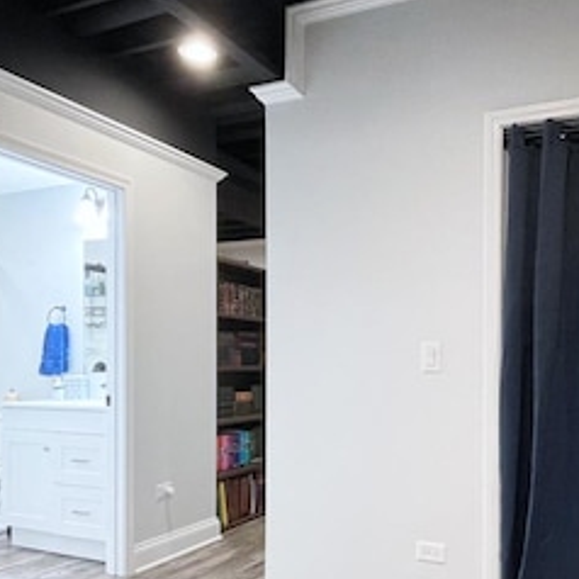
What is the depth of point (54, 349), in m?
4.887
